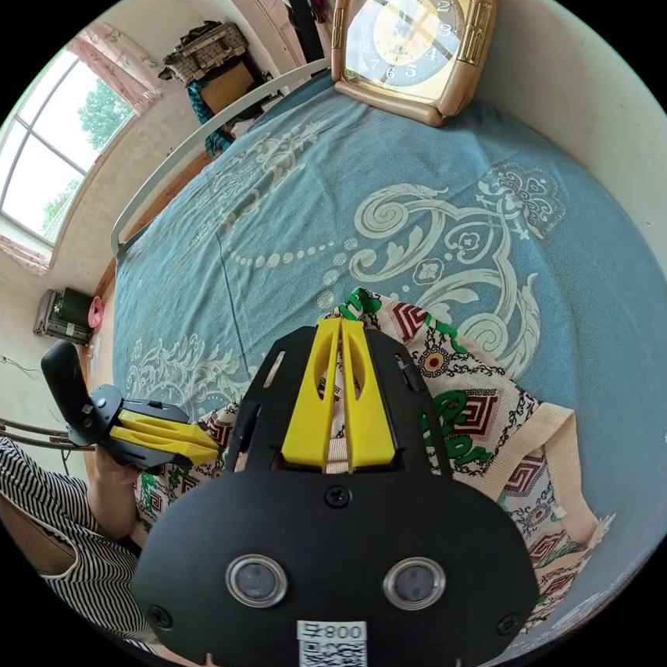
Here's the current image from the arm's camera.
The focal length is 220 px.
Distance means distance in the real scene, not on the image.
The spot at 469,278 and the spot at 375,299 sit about 4.5 inches from each other.
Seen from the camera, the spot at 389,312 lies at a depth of 9.5 inches.
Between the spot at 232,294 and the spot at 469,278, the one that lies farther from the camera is the spot at 232,294.
